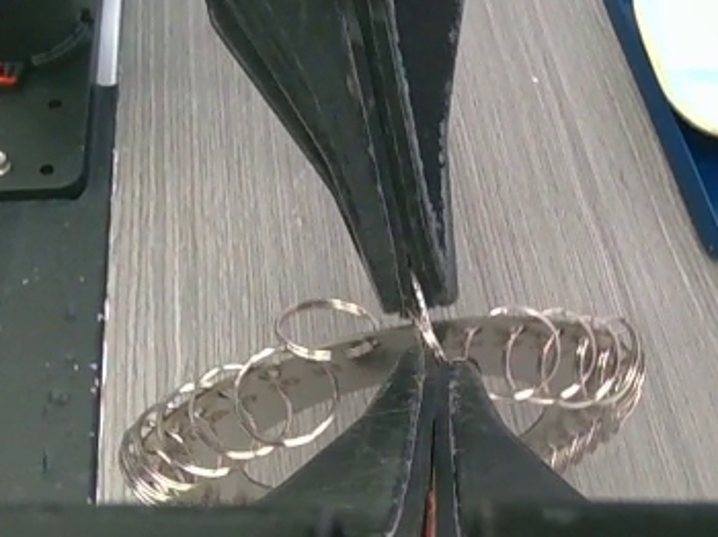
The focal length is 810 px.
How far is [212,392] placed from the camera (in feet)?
0.594

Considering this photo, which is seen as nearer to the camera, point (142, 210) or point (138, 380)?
point (138, 380)

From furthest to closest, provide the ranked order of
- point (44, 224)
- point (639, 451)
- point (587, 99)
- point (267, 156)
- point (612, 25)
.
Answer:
point (612, 25) → point (587, 99) → point (267, 156) → point (44, 224) → point (639, 451)

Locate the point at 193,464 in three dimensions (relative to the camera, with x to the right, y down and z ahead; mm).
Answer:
(-40, 48, 199)

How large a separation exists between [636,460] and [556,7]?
27.2 centimetres

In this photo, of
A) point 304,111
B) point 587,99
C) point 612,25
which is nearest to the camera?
point 304,111

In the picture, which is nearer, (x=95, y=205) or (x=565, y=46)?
(x=95, y=205)

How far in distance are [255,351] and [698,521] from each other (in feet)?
1.019

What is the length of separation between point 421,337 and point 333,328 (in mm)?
183

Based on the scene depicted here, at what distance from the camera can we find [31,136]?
15.06 inches

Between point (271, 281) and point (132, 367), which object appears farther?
point (271, 281)

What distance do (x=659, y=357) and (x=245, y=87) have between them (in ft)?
0.792

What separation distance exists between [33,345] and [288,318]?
0.101 meters

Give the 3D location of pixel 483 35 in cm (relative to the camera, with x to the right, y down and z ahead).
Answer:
(7.0, -13.0, 44.4)

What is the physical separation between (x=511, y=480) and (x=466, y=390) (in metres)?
0.036

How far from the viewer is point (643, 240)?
374mm

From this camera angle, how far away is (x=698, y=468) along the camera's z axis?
0.314 m

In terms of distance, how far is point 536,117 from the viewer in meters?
0.413

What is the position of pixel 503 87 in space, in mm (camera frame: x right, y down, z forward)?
(77, -97, 423)

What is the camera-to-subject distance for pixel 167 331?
1.119 ft

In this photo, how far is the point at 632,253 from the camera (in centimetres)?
37.0

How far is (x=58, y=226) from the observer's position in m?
0.366

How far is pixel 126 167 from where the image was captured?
0.386 metres
